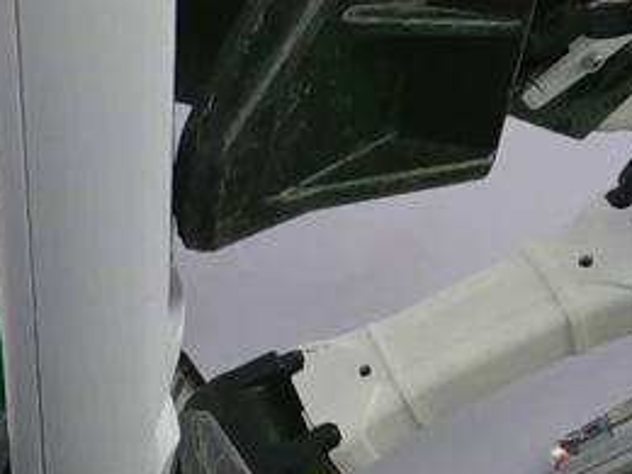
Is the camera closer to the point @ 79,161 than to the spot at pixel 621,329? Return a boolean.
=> true
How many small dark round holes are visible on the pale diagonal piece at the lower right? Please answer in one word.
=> Two
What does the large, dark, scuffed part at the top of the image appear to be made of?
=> It appears to be hard plastic.
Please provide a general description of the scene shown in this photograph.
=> The photograph shows a close view of mechanical parts against a plain, pale lavender-grey background. A smooth white vertical form occupies the left side, and a scuffed, dark angular part extends across the top. At the lower right, a pale jointed piece extends diagonally upwards from a black fitting.
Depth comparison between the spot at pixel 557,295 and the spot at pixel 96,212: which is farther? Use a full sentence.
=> For the spot at pixel 557,295 versus the spot at pixel 96,212, the deeper object is the spot at pixel 557,295.
